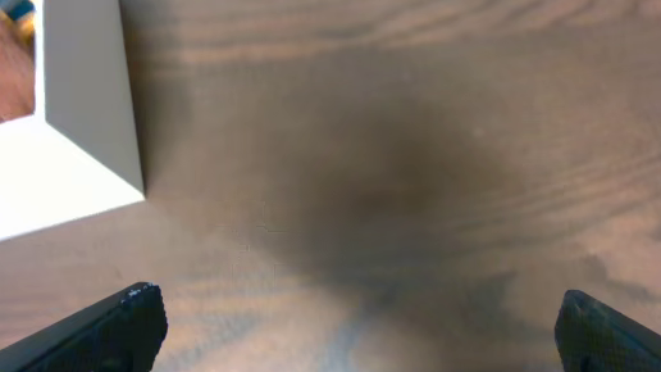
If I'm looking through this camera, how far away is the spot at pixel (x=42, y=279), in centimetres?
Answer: Maybe 26.2 cm.
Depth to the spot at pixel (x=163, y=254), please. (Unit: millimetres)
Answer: Somewhere near 265 mm.
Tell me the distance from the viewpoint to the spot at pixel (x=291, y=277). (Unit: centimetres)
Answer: Looks like 25.8 cm.
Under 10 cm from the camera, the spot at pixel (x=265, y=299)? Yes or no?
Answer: no
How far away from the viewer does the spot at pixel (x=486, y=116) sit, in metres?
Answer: Estimated at 0.292 m.
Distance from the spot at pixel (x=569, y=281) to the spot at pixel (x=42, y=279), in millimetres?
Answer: Approximately 322 mm.
